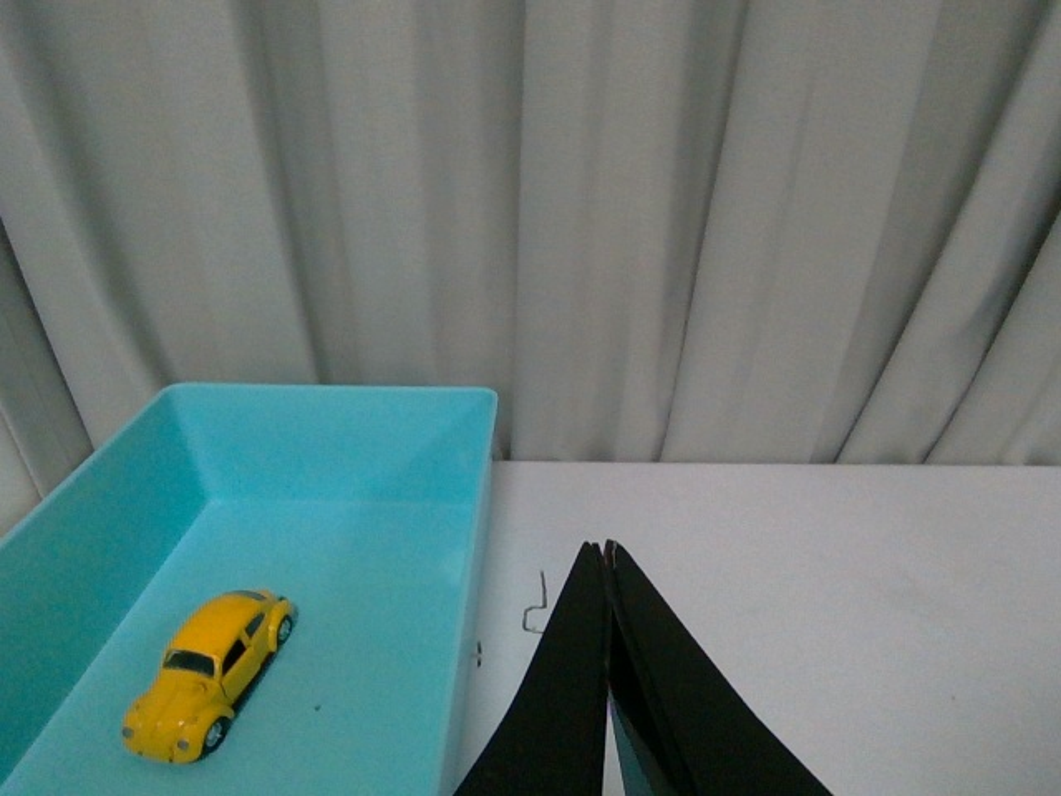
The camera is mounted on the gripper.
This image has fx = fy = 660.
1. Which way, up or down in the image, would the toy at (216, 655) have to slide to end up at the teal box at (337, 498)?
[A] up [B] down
A
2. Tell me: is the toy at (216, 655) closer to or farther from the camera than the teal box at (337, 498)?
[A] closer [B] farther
A
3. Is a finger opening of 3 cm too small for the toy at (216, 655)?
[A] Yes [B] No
A
